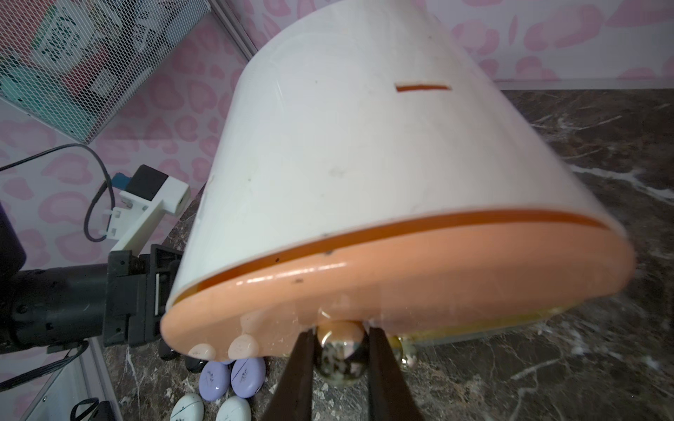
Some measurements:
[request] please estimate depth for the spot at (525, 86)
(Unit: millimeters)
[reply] 351 mm
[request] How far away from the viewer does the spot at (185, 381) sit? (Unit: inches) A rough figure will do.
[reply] 15 in
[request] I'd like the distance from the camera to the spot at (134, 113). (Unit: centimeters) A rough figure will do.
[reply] 52 cm
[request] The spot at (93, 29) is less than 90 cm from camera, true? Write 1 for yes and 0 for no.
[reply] 1
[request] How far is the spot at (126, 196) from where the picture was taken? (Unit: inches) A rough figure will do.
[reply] 8 in
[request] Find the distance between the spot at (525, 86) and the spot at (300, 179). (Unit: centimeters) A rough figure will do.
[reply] 44 cm
